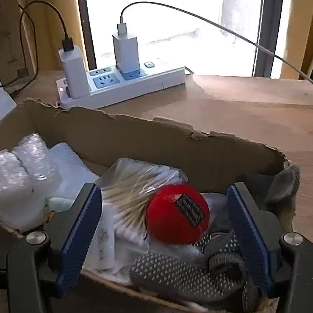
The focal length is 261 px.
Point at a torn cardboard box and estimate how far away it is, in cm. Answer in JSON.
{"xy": [151, 138], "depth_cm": 22.3}
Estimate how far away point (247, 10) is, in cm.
145.9
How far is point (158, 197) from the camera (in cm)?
18.5
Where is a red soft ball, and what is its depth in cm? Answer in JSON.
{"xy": [177, 214], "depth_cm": 17.3}
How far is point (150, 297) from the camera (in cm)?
10.9
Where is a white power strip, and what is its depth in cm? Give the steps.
Location: (121, 88)
Edges: (59, 96), (184, 70)
Apparent span = sqrt((184 - 59)**2 + (96 - 70)**2) = 128 px
Real span ~ 18.7 cm
Depth = focal length * real span / apparent span = 261 * 18.7 / 128 = 38.1 cm
